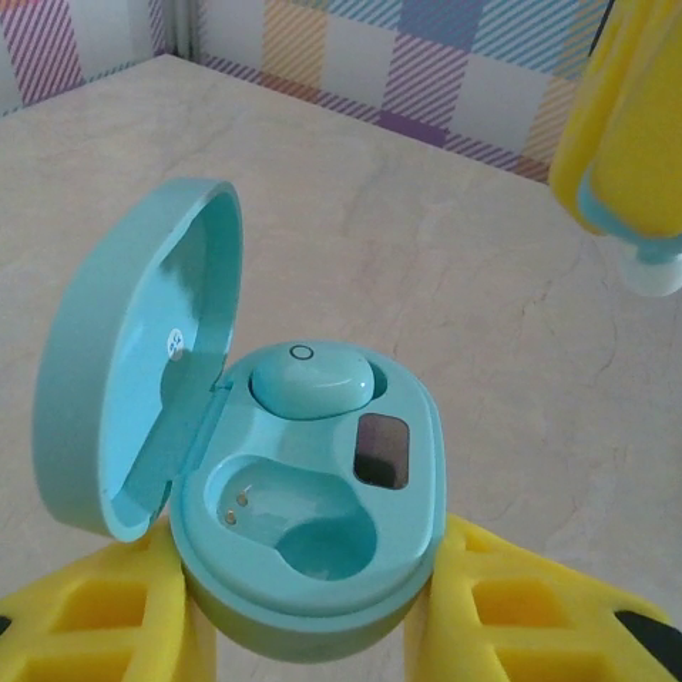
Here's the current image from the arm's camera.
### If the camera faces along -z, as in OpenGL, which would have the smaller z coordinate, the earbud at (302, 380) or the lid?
the earbud

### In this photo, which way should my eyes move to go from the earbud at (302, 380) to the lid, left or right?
left

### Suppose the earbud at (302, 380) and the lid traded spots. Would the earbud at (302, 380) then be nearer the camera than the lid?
yes

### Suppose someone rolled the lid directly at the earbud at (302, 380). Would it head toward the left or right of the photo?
right

